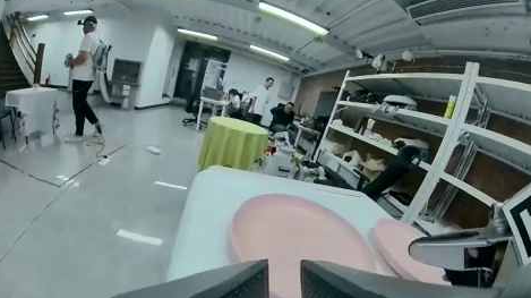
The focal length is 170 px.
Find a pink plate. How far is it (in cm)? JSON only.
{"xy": [393, 237], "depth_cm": 40.5}
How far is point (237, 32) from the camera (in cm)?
417.8
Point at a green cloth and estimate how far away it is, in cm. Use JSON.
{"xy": [234, 142], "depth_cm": 145.3}
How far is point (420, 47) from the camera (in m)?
1.796
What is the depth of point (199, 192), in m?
0.342
